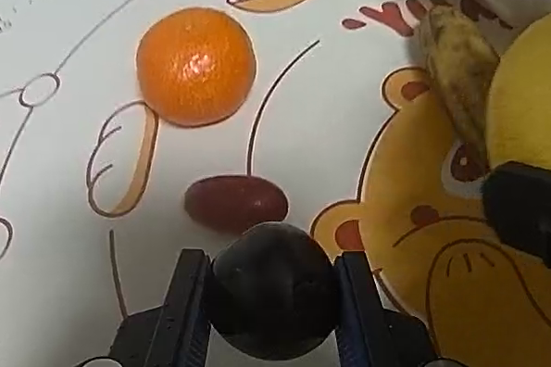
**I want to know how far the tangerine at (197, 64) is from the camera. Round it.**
0.20 meters

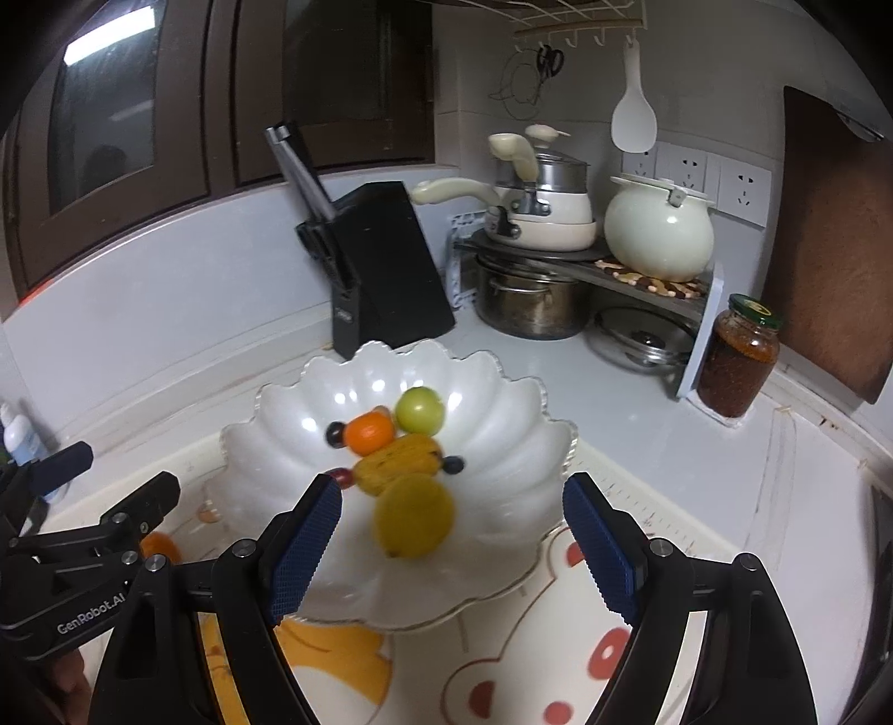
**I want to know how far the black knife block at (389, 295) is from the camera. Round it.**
0.42 meters

